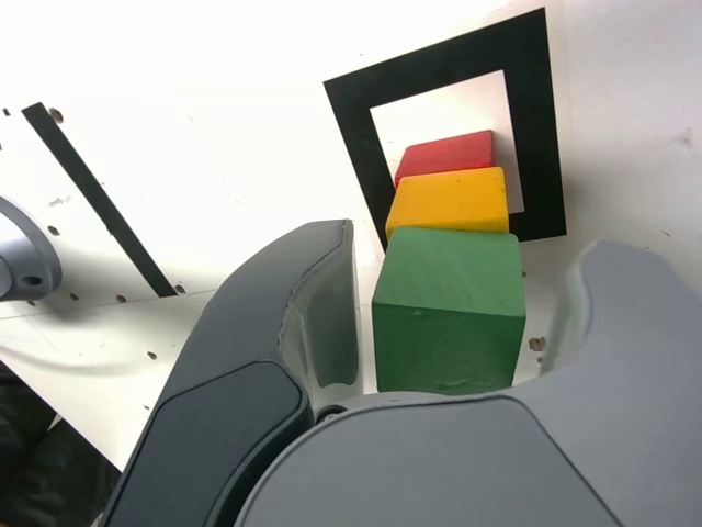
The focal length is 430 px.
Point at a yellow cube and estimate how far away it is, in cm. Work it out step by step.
Location: (462, 200)
Opposite edges: (392, 206), (506, 198)
Span in the image = √((506 - 392)² + (206 - 198)²) = 114 px
Physical span ≈ 3.8 cm
Depth = focal length × physical span / span in the image = 430 × 3.8 / 114 = 14.3 cm
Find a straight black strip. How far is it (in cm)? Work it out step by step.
Location: (37, 115)
Opposite edges: (31, 107), (168, 296)
Span in the image = √((168 - 31)² + (296 - 107)²) = 233 px
Physical span ≈ 14.9 cm
Depth = focal length × physical span / span in the image = 430 × 14.9 / 233 = 27.5 cm
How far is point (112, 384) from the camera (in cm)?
44.0
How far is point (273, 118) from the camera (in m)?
0.22
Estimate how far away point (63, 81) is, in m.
0.24
